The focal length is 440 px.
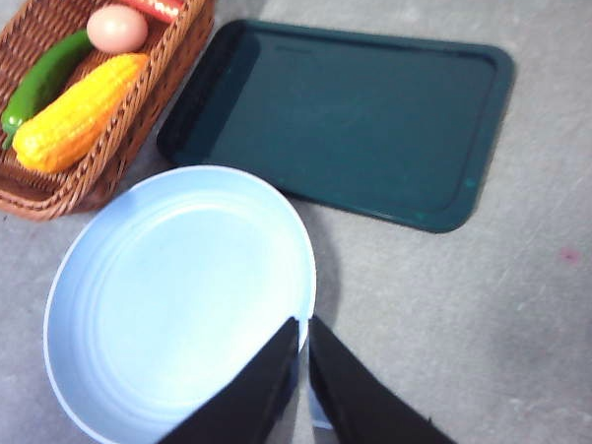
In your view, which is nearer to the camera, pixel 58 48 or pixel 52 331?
pixel 52 331

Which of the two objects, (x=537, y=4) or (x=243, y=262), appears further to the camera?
(x=537, y=4)

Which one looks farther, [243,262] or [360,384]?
[243,262]

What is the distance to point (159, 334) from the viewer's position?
325 mm

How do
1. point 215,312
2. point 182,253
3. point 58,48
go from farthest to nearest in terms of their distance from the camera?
point 58,48 > point 182,253 > point 215,312

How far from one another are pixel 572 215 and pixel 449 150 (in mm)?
91

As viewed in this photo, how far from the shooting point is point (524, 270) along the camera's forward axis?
0.281 meters

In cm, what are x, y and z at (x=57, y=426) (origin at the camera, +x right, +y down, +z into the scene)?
(-16.7, 14.4, 31.5)

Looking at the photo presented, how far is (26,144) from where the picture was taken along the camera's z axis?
1.128 feet

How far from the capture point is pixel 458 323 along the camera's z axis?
27.7 centimetres

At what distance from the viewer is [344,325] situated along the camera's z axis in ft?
0.965

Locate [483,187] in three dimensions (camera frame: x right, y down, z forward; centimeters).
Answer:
(13.1, -2.4, 31.1)

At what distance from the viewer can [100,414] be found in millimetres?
285

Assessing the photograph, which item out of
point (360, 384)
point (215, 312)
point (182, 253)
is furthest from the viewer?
point (182, 253)

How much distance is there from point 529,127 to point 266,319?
0.769 ft

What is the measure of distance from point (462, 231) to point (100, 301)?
0.275 meters

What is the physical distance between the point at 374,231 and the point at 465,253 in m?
0.062

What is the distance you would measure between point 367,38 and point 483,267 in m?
0.222

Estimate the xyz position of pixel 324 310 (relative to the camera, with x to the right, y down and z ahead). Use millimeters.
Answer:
(19, 61, 302)

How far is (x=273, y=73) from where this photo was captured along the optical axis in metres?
0.403

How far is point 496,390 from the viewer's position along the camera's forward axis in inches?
10.12

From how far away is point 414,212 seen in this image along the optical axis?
1.016ft

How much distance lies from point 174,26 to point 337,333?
0.918 feet
